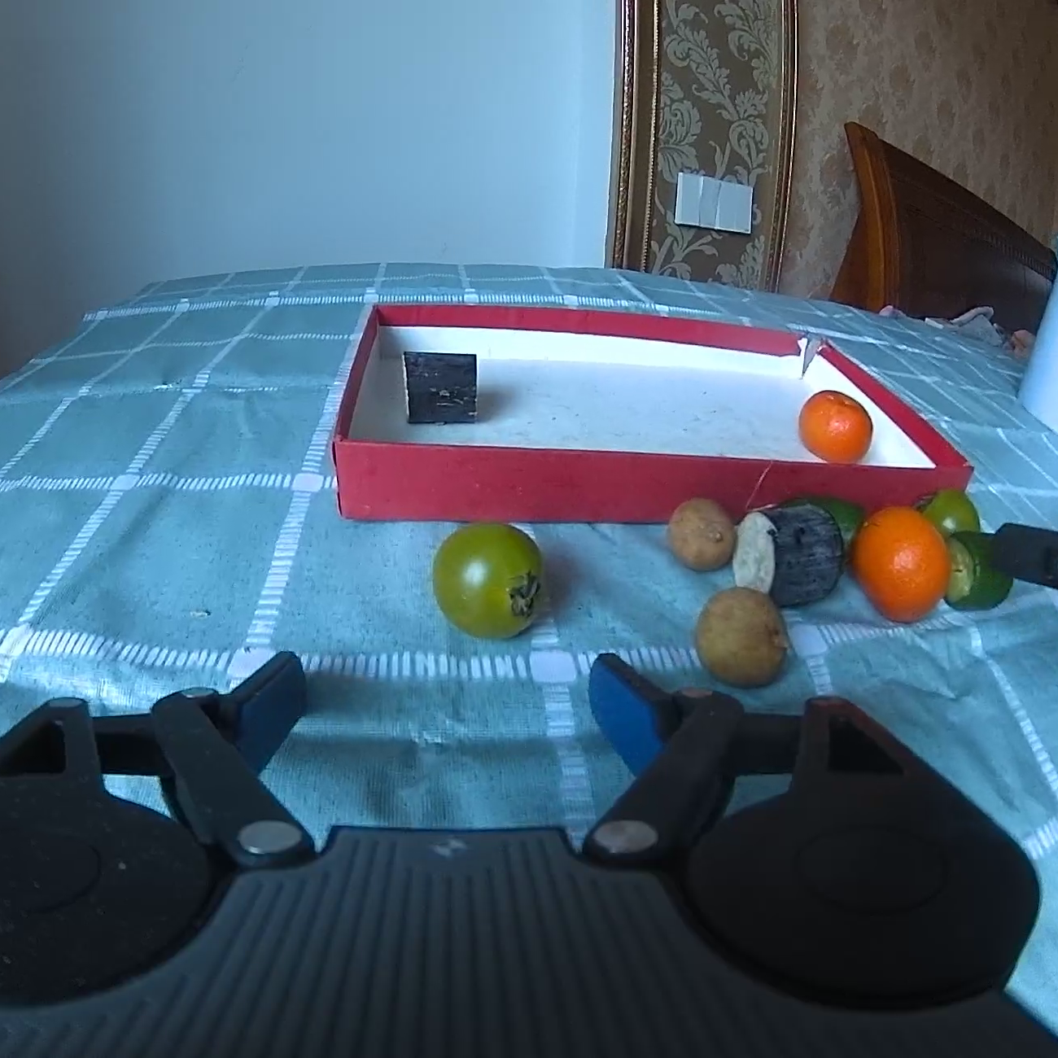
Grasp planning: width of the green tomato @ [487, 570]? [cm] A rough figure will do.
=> 3
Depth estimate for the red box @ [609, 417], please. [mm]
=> 314
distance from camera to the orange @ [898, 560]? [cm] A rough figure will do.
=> 17
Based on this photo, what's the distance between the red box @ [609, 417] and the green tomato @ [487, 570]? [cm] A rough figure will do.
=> 18
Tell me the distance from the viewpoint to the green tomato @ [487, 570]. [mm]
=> 169
